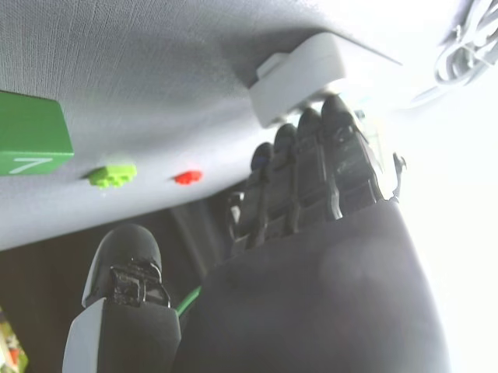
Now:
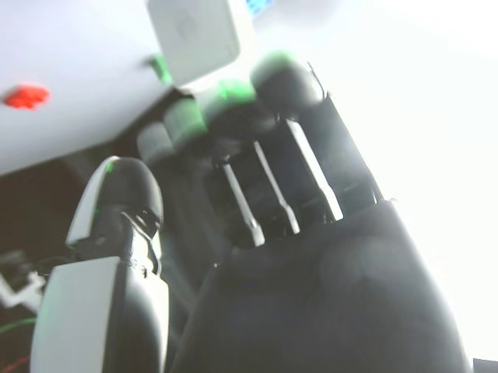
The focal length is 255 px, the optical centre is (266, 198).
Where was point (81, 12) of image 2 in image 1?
[256, 136]
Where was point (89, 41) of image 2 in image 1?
[248, 148]
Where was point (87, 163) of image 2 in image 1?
[187, 214]
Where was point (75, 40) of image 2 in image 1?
[241, 148]
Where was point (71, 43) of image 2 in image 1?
[237, 150]
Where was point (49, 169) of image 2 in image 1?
[160, 216]
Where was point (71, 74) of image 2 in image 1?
[222, 164]
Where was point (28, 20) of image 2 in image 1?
[227, 142]
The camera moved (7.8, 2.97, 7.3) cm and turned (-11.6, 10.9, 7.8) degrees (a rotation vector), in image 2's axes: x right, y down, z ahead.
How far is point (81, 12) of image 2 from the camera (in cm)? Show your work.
Same point in image 1: (256, 136)
Lens distortion: small
Corrected for the turn = (256, 136) rotated by (11.6, -10.9, -7.8) degrees = (191, 80)
Shift in x = 191 - 81 = 110 px
Pixels from centre = 191 - 266 = -75 px
Depth = (focal length * move right - pixels from centre * move ahead) / shift = (255 * 7.8 - (-75) * 7.3) / 110 = (1989 - (-547.5)) / 110 = 2536.5 / 110 = 23.1 cm
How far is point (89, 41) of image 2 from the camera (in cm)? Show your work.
Same point in image 1: (248, 148)
Lens distortion: small
Corrected for the turn = (248, 148) rotated by (11.6, -10.9, -7.8) degrees = (184, 95)
Shift in x = 184 - 89 = 95 px
Pixels from centre = 184 - 266 = -82 px
Depth = (focal length * move right - pixels from centre * move ahead) / shift = (255 * 7.8 - (-82) * 7.3) / 95 = (1989 - (-598.6)) / 95 = 2587.6 / 95 = 27.2 cm
